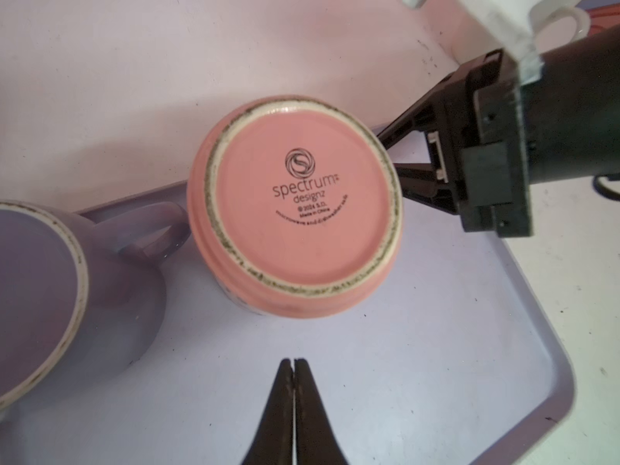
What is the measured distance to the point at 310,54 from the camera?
0.888 ft

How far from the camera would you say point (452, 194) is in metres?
0.153

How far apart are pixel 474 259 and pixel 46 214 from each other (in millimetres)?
301

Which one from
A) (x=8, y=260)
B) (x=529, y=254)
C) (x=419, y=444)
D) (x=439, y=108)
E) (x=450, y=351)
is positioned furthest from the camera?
(x=529, y=254)

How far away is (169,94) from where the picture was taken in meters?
0.219

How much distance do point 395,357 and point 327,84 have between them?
0.244m

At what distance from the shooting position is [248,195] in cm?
9.2

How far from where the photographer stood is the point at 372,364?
0.203 metres

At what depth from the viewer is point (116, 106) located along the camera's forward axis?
204mm

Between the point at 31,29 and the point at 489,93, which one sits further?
the point at 31,29

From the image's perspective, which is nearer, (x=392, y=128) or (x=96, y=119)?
(x=392, y=128)

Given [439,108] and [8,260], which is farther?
[439,108]

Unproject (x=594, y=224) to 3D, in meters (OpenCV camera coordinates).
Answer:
(0.311, -0.009, 0.306)

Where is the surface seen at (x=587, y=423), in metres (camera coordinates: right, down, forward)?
(0.235, 0.152, 0.239)

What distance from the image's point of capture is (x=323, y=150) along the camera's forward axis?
4.17 inches

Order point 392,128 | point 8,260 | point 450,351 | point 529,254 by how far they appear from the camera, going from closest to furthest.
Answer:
point 8,260
point 392,128
point 450,351
point 529,254

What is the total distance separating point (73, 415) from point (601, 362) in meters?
0.425

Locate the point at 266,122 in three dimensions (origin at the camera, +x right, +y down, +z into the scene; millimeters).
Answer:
(-17, -40, 100)

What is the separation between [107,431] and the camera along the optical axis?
0.496 feet

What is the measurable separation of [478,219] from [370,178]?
0.219 ft

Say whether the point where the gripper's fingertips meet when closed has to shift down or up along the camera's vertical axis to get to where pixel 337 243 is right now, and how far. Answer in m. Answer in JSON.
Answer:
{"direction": "up", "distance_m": 0.046}

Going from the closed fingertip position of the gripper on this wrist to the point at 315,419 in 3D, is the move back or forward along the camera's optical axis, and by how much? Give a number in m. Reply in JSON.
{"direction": "back", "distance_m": 0.027}

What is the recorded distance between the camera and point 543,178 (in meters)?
0.131

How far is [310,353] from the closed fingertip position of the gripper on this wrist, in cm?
10.5

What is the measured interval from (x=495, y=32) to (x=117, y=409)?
0.877ft

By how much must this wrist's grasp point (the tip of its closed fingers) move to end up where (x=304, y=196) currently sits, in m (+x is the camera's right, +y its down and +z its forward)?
(0.005, -0.063, 0.005)

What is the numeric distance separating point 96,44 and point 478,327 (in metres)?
0.404
